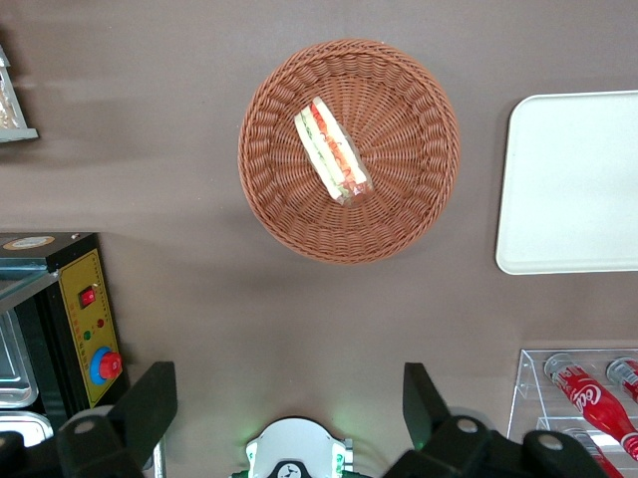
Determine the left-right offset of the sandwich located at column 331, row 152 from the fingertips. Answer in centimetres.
right by 2.6 cm
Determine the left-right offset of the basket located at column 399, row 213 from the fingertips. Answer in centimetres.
right by 12.9 cm
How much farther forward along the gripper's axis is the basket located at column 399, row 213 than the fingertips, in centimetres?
roughly 41.6 cm
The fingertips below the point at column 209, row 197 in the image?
yes
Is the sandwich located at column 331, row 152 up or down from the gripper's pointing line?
up
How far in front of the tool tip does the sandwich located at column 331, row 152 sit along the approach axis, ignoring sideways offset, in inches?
roughly 12.8 in
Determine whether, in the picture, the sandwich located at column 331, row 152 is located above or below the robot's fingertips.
above
